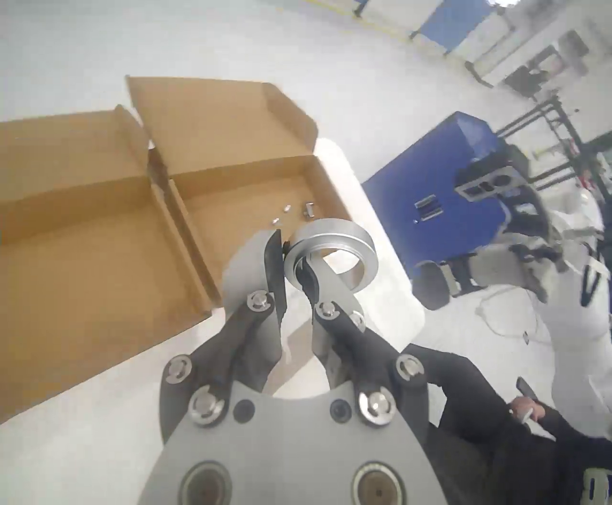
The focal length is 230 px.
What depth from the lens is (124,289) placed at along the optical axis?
32.7cm

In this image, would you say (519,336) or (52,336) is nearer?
(52,336)

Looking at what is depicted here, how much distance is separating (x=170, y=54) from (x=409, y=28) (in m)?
3.811

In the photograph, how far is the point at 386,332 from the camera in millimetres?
537

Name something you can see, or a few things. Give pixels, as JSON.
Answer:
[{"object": "shiny metal ring", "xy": [330, 231]}]

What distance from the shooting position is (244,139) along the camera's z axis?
17.91 inches

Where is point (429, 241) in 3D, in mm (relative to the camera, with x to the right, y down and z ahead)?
(670, -54, 1151)

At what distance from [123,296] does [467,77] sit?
649.1 cm

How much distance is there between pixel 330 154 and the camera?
64.6 cm

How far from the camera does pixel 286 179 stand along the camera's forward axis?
53.7 cm

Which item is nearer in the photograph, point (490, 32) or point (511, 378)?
point (511, 378)

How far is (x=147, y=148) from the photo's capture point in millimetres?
323

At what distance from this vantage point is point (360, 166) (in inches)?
71.37

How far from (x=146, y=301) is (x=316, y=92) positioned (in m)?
2.144

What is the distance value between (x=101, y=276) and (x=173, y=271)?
0.315 feet

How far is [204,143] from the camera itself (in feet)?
1.329

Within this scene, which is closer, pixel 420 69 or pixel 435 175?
pixel 435 175

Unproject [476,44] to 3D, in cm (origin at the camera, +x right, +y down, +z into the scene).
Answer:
(331.5, -384.4, 380.6)
